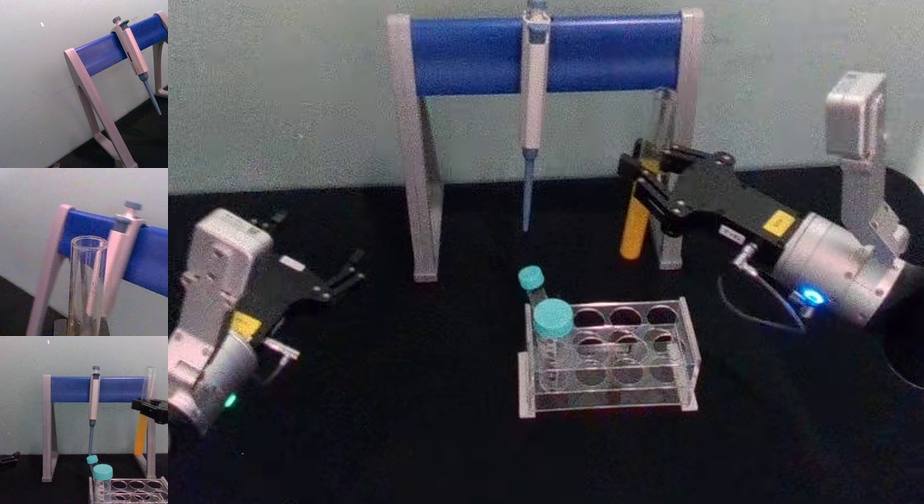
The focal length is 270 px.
Find which of the surface at (98, 219) and the surface at (34, 317) lies farther from the camera.
Answer: surface at (34, 317)
please estimate depth for the test tube near (85, 307)
(in m) Number only.
Answer: 0.13
Tell me how far into the scene the surface at (116, 262) sits, measured from the camera. (in m) Number only.
Answer: 0.30
What's the distance to the surface at (11, 179) from the camera position in m? Number only.
Answer: 0.69
